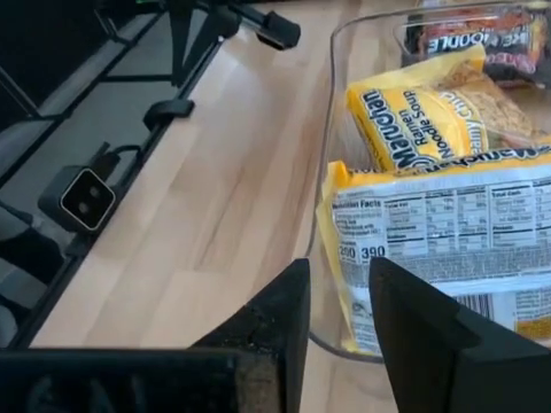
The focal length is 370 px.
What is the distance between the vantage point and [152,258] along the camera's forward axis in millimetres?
315

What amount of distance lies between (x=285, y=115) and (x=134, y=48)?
2473 mm

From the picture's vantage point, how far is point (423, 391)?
0.068 m

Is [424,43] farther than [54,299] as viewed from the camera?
Yes

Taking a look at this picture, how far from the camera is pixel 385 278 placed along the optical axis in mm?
89

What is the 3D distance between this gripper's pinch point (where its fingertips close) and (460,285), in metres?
0.107

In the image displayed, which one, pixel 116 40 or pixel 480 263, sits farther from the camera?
pixel 116 40

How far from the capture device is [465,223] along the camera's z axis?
176mm

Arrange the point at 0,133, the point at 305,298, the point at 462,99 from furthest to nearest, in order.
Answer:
the point at 0,133, the point at 462,99, the point at 305,298

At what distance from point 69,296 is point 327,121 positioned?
27.8 centimetres

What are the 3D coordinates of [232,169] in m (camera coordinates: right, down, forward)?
(-0.041, -0.036, 0.360)

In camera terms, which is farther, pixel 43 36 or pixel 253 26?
pixel 43 36

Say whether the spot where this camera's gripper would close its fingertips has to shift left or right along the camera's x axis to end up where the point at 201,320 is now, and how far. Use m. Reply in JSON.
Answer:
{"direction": "left", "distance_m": 0.071}

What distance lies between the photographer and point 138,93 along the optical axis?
2112 millimetres

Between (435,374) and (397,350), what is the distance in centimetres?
1.8

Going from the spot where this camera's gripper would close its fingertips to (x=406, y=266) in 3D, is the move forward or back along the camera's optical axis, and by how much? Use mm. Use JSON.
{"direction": "forward", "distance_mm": 77}

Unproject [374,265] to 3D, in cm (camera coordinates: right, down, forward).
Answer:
(2.7, 1.6, 9.9)

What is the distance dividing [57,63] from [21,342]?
8.378 ft

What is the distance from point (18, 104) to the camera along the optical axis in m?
2.218

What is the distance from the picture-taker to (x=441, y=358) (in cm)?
6.0

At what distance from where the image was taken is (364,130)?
0.259 meters

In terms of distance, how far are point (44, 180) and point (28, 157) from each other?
0.841 feet

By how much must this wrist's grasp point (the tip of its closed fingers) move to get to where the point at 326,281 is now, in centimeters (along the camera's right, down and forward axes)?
(1.8, 3.5, 15.6)

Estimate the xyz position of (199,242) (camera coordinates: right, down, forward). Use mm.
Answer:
(-63, 30, 315)

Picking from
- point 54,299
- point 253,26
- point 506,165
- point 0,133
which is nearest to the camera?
point 506,165

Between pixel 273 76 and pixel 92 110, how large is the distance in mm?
1976

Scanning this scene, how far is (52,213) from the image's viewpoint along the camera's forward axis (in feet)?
1.031
